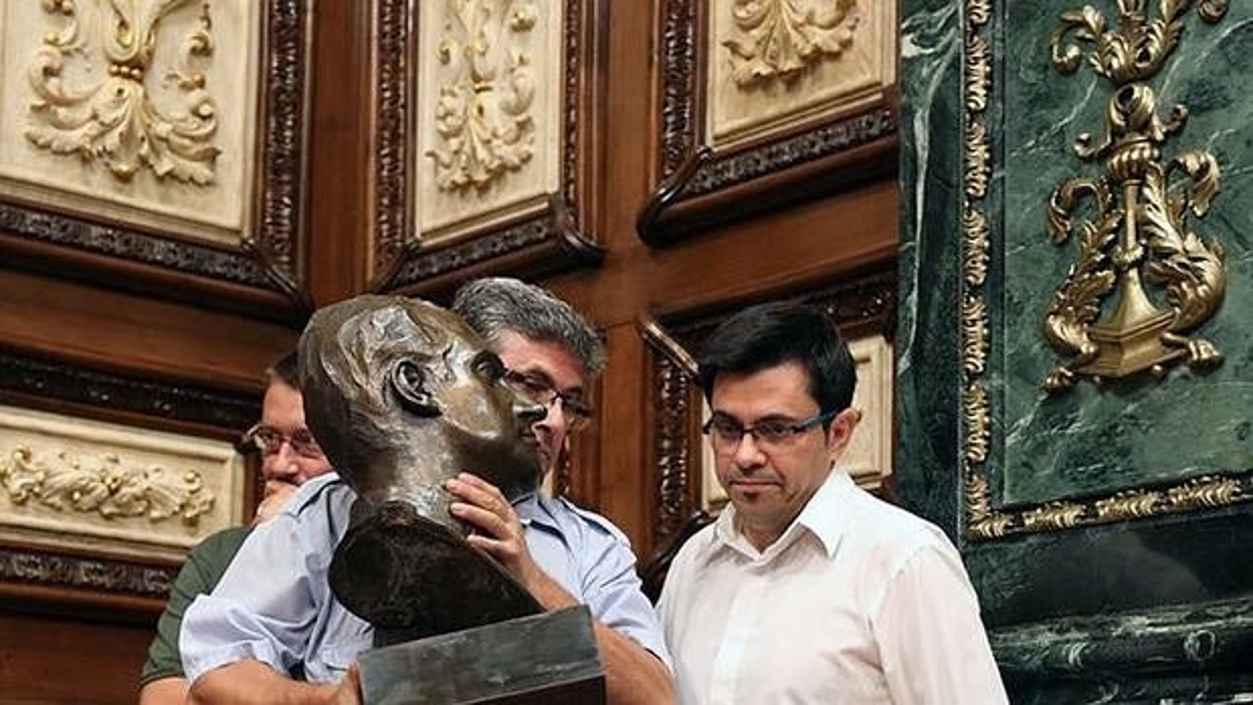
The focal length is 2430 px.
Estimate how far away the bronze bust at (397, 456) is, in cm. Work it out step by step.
Edges: (399, 296), (399, 644)
Physical span ≈ 32.6 cm
Span in pixels = 644 - 296 = 348 px
Distance from the camera = focal length * physical span / span in pixels = 2430 * 32.6 / 348 = 227.6 cm
